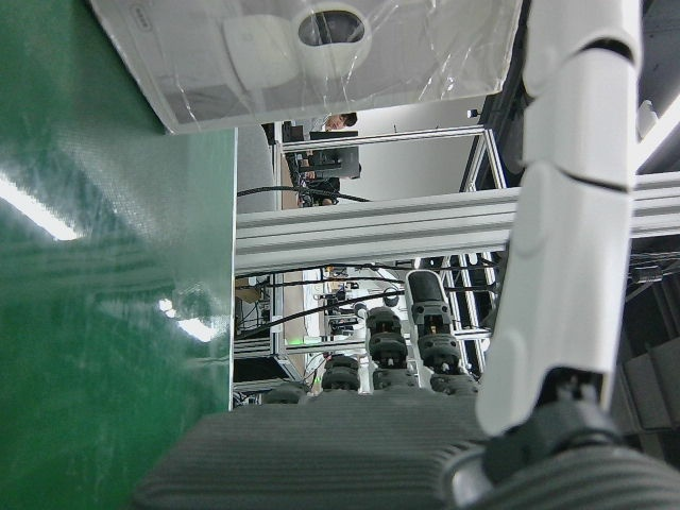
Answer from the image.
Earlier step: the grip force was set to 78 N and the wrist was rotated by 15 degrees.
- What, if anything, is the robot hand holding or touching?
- It doesn't clearly appear to be holding anything.
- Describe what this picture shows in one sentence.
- A sideways view from a robot's wrist shows its grey and white fingers near a shiny green surface with a plastic-wrapped package, with metal framing, cables and a person in the background of a workspace.
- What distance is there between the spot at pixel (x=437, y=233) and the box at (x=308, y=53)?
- About 30.8 centimetres.
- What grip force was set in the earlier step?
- The grip force was set to 78 N.
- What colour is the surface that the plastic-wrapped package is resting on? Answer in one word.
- Green
